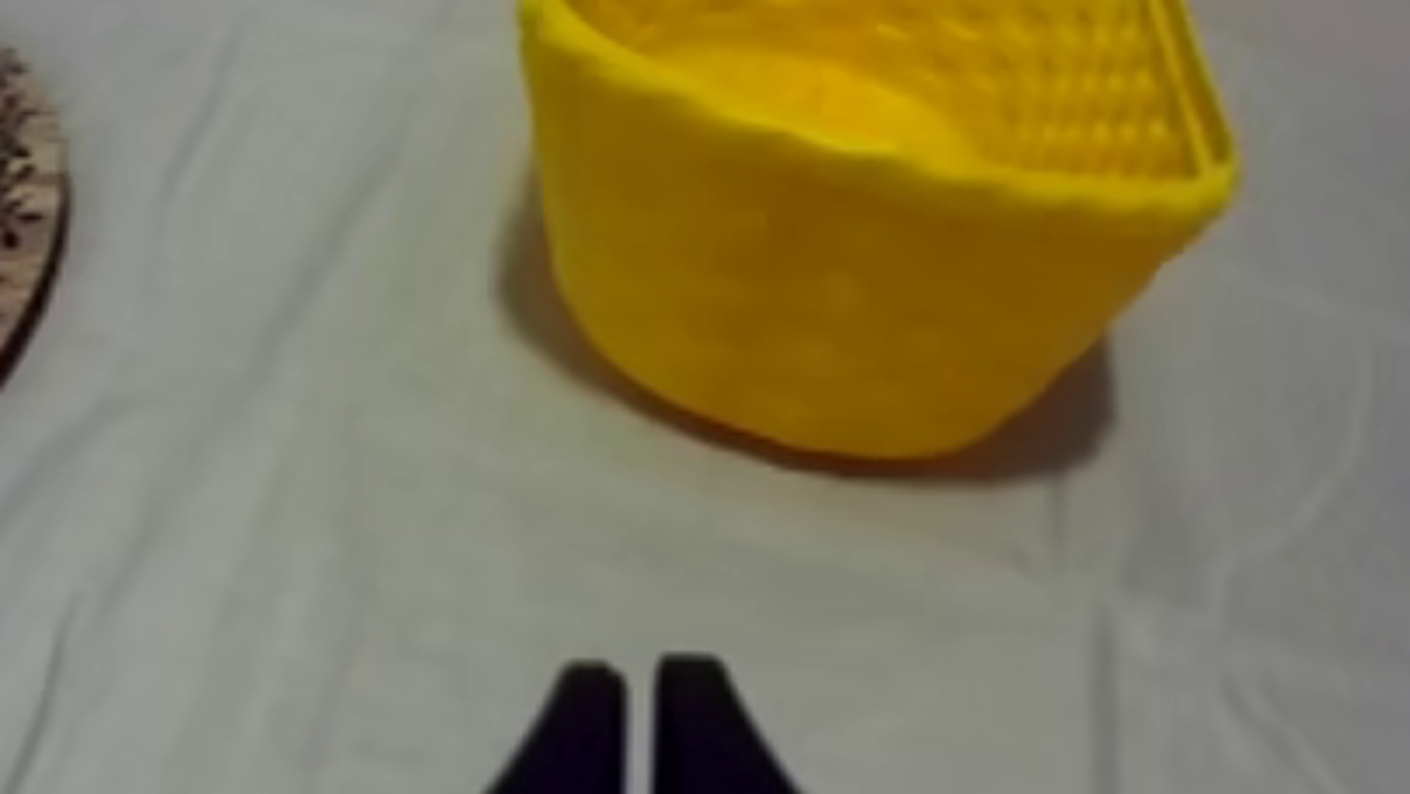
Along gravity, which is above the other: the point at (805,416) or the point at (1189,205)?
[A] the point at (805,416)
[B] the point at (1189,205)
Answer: B
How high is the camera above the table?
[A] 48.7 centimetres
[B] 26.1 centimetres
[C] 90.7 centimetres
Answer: B
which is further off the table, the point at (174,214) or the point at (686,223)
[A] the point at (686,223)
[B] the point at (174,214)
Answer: A
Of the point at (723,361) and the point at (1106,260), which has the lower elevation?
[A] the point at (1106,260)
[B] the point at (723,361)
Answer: B
